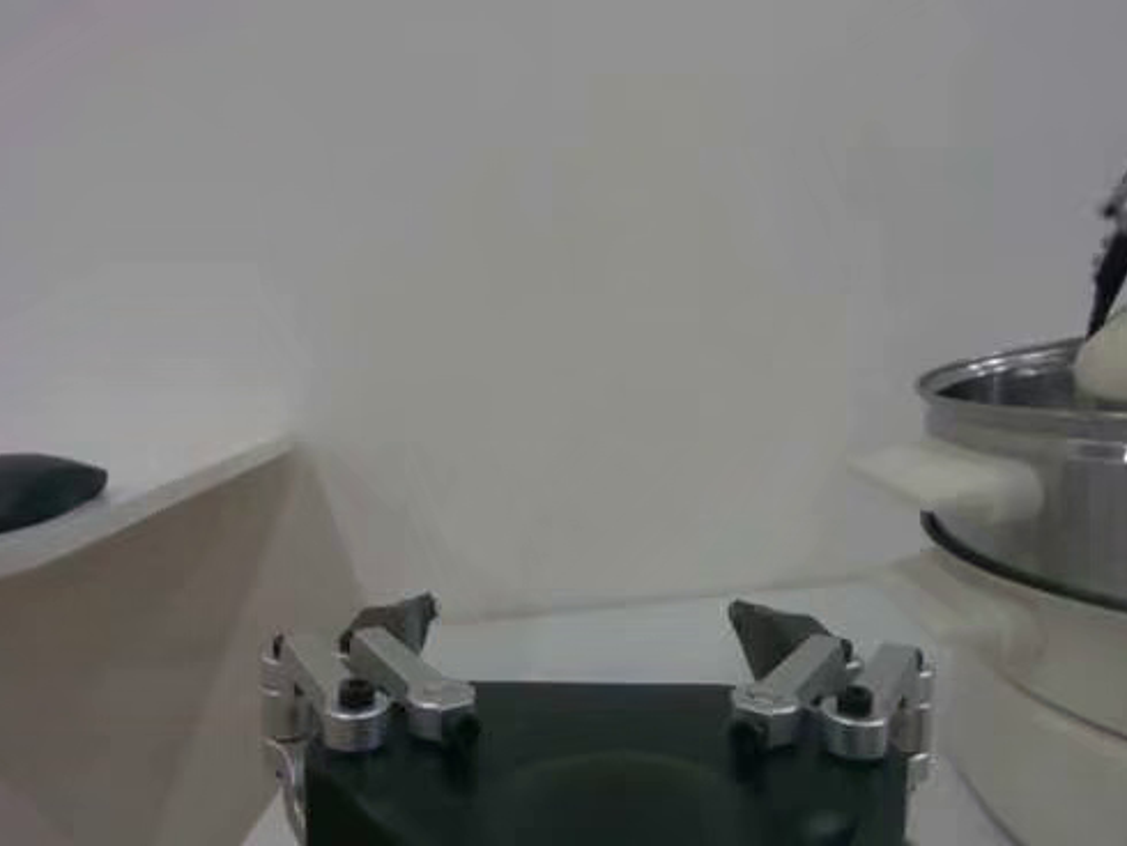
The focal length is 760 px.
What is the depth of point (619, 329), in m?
0.678
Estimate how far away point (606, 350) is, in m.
0.683
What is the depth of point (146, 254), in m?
0.705
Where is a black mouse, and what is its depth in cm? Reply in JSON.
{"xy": [8, 493], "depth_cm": 45.4}
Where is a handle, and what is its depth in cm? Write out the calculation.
Position in the image: (969, 486)
Edge pixels: (860, 459), (1041, 504)
Span in the image = √((1041 − 860)² + (504 − 459)²) = 187 px
Actual span ≈ 8.2 cm
Distance from the camera = focal length × actual span ÷ span in the image = 760 × 8.2 ÷ 187 = 33.3 cm
